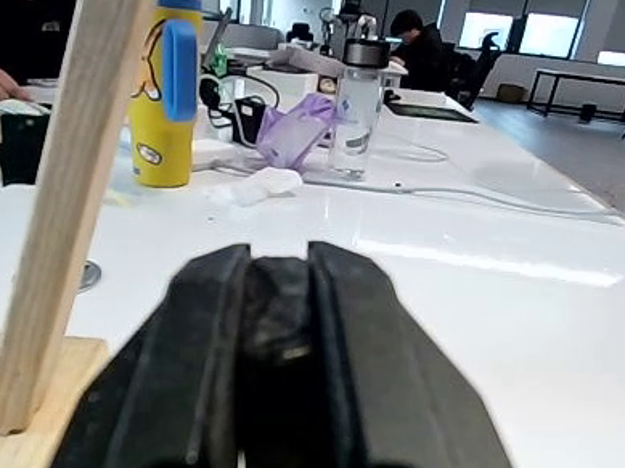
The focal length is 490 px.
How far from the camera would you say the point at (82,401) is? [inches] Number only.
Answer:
2.4
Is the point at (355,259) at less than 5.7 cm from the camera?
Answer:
no
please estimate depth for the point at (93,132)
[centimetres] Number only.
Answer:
15.0
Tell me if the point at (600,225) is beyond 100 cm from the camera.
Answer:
no
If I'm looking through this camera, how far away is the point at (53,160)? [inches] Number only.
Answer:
5.9
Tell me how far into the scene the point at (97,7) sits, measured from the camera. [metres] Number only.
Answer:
0.139
